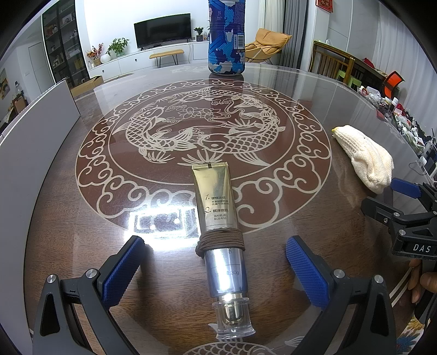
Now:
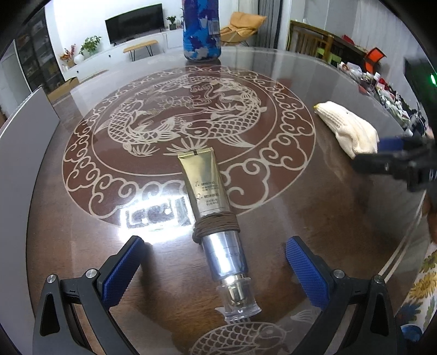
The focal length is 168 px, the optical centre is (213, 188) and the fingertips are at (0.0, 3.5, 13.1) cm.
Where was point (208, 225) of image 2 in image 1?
[213, 240]
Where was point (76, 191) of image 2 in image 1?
[87, 187]
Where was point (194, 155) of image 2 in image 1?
[208, 168]
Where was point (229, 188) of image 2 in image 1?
[239, 205]
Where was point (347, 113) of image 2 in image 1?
[364, 138]
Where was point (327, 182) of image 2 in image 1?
[339, 207]
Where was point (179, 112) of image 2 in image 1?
[198, 124]
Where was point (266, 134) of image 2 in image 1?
[282, 154]
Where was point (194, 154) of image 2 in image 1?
[208, 167]
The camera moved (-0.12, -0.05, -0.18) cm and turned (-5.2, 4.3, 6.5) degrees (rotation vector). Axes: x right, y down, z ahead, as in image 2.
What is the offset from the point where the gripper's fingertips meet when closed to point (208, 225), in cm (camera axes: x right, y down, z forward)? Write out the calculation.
In image 1: (213, 240)
Lens distortion: small
With the camera's turn undone = (213, 240) rotated by (5.2, -4.3, -6.5) degrees = (205, 224)
Shift in x = 205 - 208 = -3 px, too small to triangulate
Depth by eye ≈ 10.6 cm
Right of the camera = (x - centre x) × depth / focal length = (208 - 213) × 10.6 / 168 = -0.3 cm
Down from the camera = (y - centre y) × depth / focal length = (225 - 188) × 10.6 / 168 = 2.3 cm
From the fingertips = (right, down, depth) - fingertips = (-0.3, 2.3, 10.6) - (0.0, 3.5, 13.1) = (-0.3, -1.2, -2.5) cm
Would closing now pinch that exact spot? maybe
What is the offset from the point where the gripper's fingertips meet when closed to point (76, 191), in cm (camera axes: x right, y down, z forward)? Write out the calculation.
In image 1: (87, 187)
Lens distortion: too large to triangulate
Depth by eye ≈ 13.9 cm
Right of the camera ≈ -15.0 cm
Down from the camera ≈ 0.2 cm
From the fingertips = (right, down, depth) - fingertips = (-15.0, 0.2, 13.9) - (0.0, 3.5, 13.1) = (-15.0, -3.3, 0.8) cm
Would closing now pinch that exact spot? no
